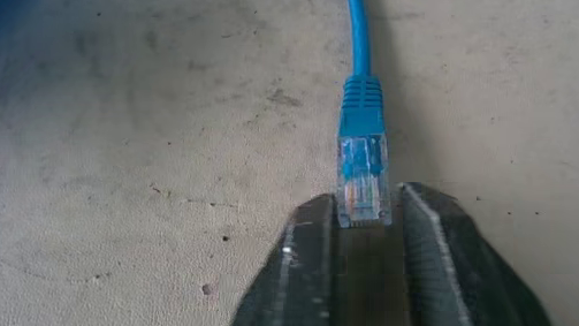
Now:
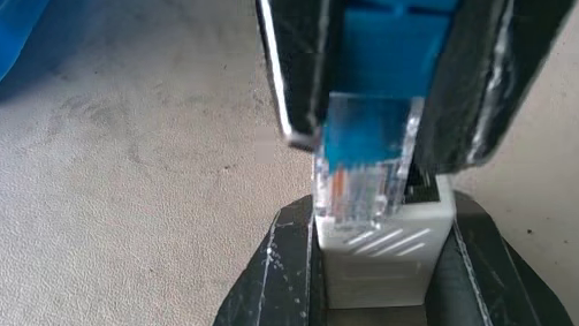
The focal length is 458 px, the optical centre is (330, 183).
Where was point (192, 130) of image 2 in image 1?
[69, 222]
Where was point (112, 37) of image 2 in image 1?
[6, 88]
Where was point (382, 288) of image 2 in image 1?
out of view
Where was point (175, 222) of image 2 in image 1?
out of view
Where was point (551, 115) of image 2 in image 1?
hidden
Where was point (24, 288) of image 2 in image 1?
out of view
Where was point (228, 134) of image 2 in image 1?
[109, 231]
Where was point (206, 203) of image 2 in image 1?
[62, 323]
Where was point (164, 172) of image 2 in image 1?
[22, 274]
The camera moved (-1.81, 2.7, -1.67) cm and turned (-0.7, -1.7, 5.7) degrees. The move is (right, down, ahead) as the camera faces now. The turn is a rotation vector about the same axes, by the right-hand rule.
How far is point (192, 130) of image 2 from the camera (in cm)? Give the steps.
Match in image 1: (69, 222)
Lens distortion: small
Without the rotation = (69, 222) rotated by (0.7, 1.7, -5.7) degrees = (92, 240)
Disparity in y = 240 - 130 = 110 px
Pixels from centre = 240 - 183 = 57 px
Depth = (focal length * move down - pixels from centre * move ahead) / disparity = (458 * 2.7 - 57 * (-1.67)) / 110 = (1236.6 - (-95.19)) / 110 = 1331.79 / 110 = 12.1 cm
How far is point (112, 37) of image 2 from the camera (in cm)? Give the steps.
Match in image 1: (6, 88)
Lens distortion: small
Without the rotation = (6, 88) rotated by (0.7, 1.7, -5.7) degrees = (17, 116)
Disparity in x = 17 - 112 = -95 px
Pixels from centre = 17 - 330 = -313 px
Depth = (focal length * move right - pixels from centre * move ahead) / disparity = (458 * (-1.81) - (-313) * (-1.67)) / (-95) = (-828.98 - 522.71) / (-95) = -1351.69 / (-95) = 14.2 cm
